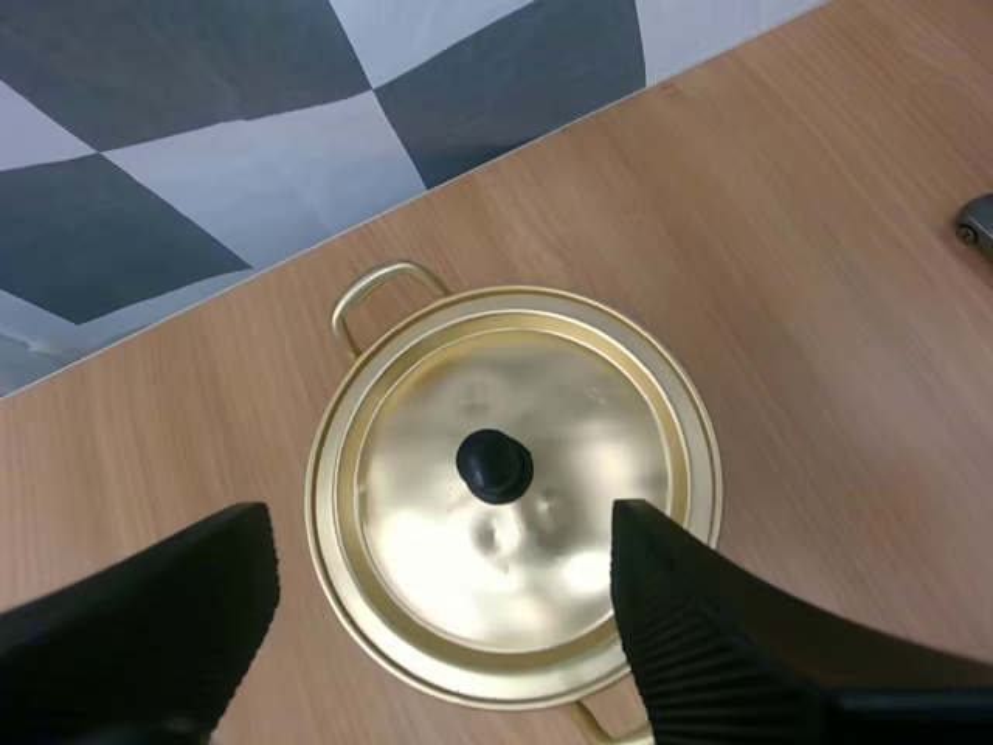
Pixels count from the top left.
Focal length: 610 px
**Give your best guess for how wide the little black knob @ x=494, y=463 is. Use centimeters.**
approx. 3.0 centimeters

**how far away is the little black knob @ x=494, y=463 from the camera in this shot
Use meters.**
approx. 0.223 meters

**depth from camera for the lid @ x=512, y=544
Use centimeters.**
approx. 23.3 centimeters

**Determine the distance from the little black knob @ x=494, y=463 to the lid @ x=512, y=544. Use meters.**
approx. 0.035 meters

